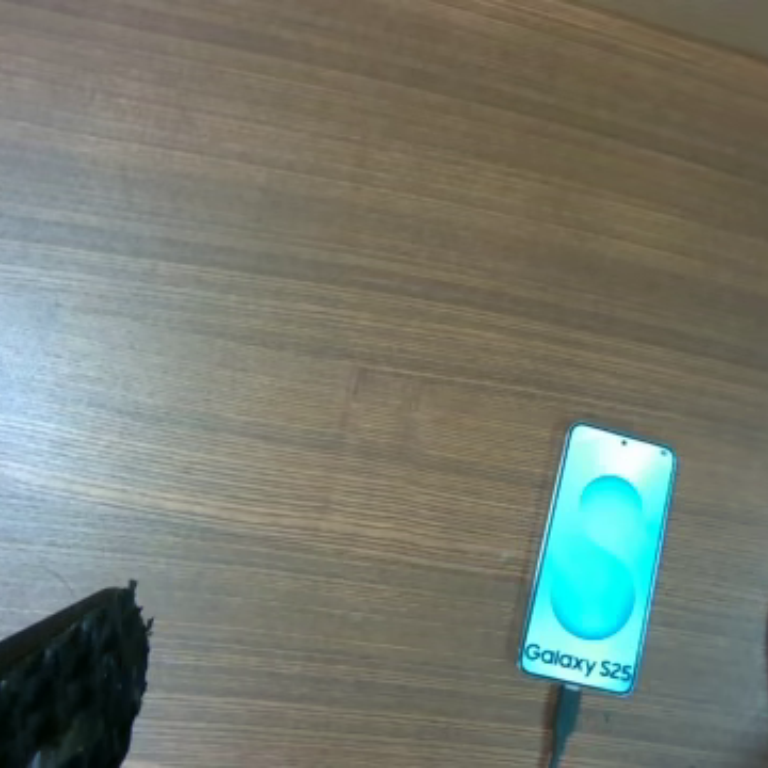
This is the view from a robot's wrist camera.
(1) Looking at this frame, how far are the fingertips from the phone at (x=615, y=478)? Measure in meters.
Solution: Around 0.330 meters, I'd say.
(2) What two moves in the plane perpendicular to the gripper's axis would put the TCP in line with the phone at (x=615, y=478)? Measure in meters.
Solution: You'd move 0.080 meters to the right and 0.160 meters down.
